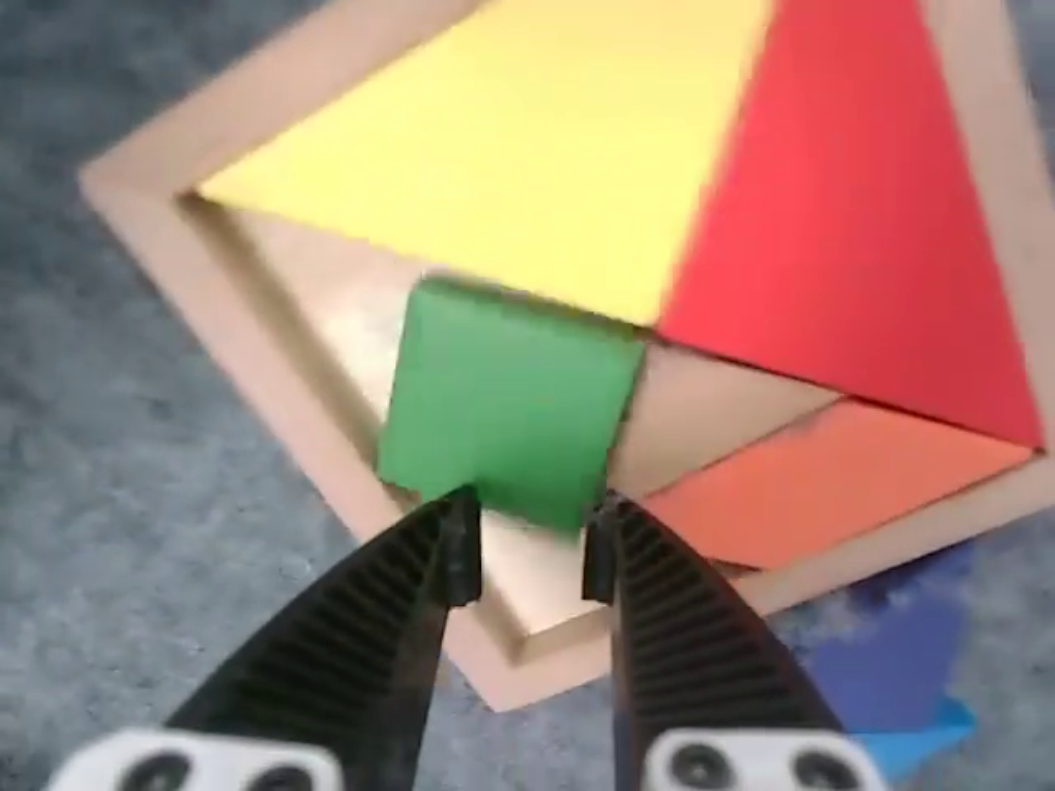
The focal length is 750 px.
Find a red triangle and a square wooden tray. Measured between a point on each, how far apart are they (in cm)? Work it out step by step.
Red triangle: pixel (839, 215), depth ≈ 10.8 cm
Square wooden tray: pixel (248, 328), depth ≈ 11.5 cm
Difference across the image ≈ 8.9 cm
Depth difference = 11.5 - 10.8 = 0.7 cm
Total distance = sqrt(difference across the image^2 + depth difference^2) = sqrt(8.9^2 + 0.7^2) = 8.9 cm
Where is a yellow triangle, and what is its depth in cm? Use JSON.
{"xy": [511, 150], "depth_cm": 10.2}
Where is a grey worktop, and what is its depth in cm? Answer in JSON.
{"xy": [99, 495], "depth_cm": 13.5}
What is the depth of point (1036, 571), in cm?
14.8
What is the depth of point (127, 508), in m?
0.14
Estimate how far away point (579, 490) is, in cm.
12.3
